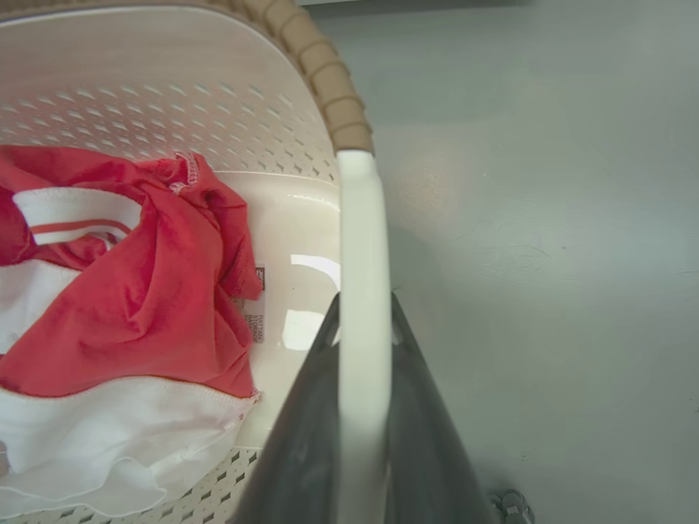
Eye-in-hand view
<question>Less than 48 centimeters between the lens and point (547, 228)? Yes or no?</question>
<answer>Yes.</answer>
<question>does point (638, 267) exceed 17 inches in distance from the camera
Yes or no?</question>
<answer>No.</answer>
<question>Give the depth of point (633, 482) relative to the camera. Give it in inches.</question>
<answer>Point (633, 482) lies at roughly 11.3 inches from the camera.</answer>
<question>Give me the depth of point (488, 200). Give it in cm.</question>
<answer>From the viewpoint of this photo, point (488, 200) is 32.6 centimeters away.</answer>
